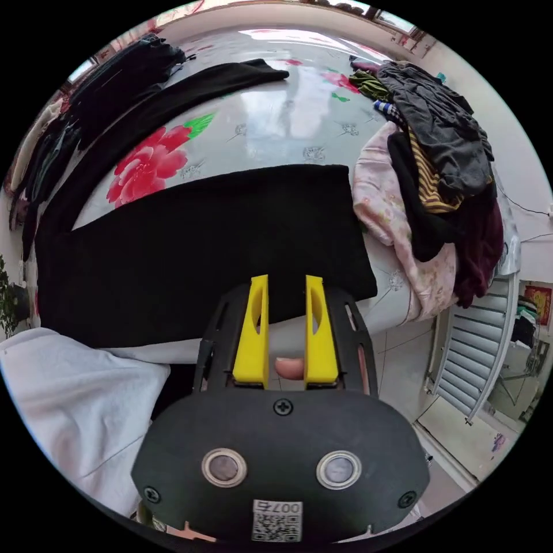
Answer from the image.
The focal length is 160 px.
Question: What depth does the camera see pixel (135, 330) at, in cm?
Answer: 19.2 centimetres.

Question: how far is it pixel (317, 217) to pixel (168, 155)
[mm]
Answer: 271 millimetres.

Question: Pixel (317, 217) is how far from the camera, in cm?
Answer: 19.4 centimetres.

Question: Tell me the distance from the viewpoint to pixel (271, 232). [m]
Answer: 0.193 metres.

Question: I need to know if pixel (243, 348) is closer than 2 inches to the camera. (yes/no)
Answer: No.

